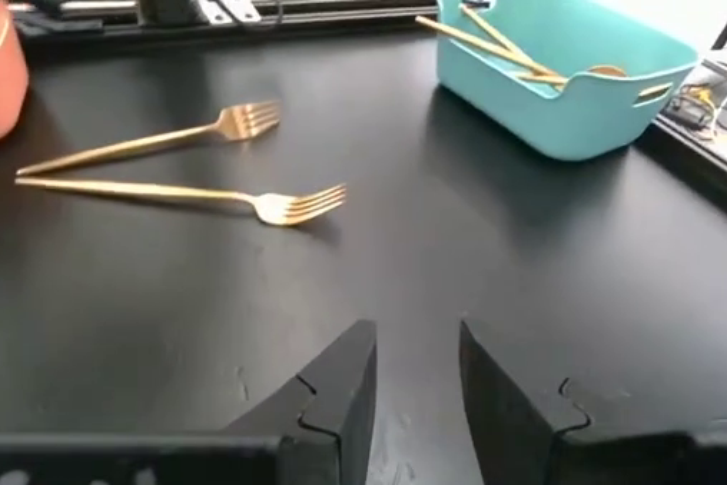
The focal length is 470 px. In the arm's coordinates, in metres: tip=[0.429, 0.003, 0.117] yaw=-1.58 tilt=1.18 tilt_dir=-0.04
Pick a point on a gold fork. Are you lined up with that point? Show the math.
Gold fork: pixel (244, 122)
Where the gripper would land if lowered straight down: below the image
Offset right in the image ~ -0.108 m
Offset up in the image ~ 0.275 m
Image right, in the arm's axes = (cos(yaw), sin(yaw)) = (cos(-1.58), sin(-1.58)) = (-0.009, -1.000)
Image up, in the arm's axes = (-sin(yaw), cos(yaw)) = (1.000, -0.009)
Move = offset right * image right + offset up * image up = -0.108 * (-0.009, -1.000) + 0.275 * (1.000, -0.009) = (0.276, 0.106) m
New position = tip + move = (0.429, 0.003) + (0.276, 0.106) = (0.705, 0.109) m
Distance to move = sqrt(0.276**2 + 0.106**2) = 0.296 m
Lined up (within 0.02 m)? 0.296 >= 0.02, so no
